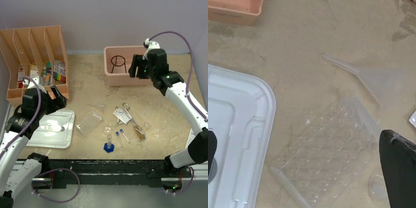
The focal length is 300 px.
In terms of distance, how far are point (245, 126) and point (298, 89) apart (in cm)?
8.2

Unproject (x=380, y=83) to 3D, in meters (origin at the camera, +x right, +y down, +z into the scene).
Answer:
(0.098, -0.030, 0.422)

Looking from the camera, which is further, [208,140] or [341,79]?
[341,79]

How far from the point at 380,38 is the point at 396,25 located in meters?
0.038

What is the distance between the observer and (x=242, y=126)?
12.96 inches

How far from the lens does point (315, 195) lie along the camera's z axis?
372 mm

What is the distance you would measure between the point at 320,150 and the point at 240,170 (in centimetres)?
10.4

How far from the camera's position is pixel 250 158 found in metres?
0.330

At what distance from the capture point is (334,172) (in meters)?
0.384

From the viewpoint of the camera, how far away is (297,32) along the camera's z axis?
1.210 feet

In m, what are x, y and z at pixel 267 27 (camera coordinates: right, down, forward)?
(-0.054, -0.092, 0.352)

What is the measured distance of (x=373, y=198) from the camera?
0.411 meters

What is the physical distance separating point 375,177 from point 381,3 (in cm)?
25.1

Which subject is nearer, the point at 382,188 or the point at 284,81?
the point at 284,81

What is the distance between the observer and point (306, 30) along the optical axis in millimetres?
375

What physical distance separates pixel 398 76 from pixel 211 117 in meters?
0.270

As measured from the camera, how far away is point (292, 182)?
0.360 m

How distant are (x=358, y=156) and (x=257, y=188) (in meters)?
0.142

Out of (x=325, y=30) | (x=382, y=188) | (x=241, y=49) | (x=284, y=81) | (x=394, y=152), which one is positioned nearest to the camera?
(x=394, y=152)

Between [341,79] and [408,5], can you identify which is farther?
[408,5]

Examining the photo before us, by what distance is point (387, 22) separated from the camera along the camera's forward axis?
43.2cm

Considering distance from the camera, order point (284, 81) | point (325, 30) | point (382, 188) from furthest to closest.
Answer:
1. point (382, 188)
2. point (325, 30)
3. point (284, 81)

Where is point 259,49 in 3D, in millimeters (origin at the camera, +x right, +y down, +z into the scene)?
(-62, -65, 348)
